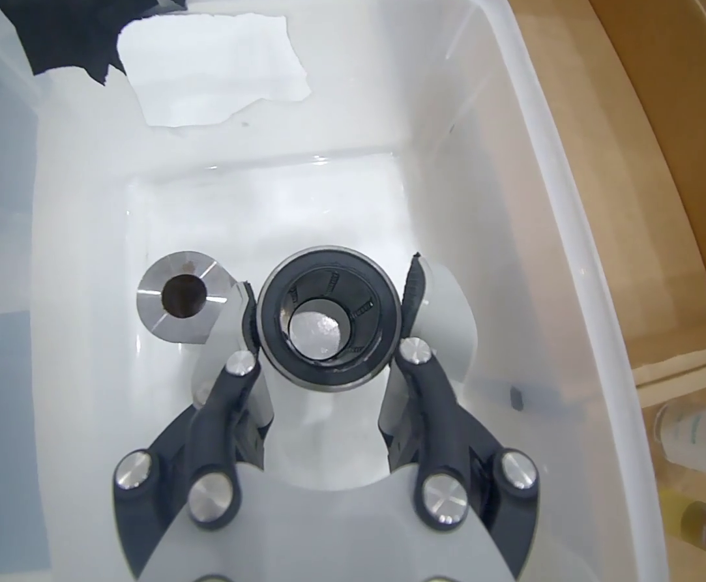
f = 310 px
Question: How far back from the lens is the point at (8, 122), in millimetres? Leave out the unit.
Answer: 101

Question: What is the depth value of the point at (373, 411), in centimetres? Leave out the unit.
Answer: 17.5

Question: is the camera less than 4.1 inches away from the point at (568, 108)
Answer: no

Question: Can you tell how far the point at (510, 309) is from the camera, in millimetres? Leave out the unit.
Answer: 126

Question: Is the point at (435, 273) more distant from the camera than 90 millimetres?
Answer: yes

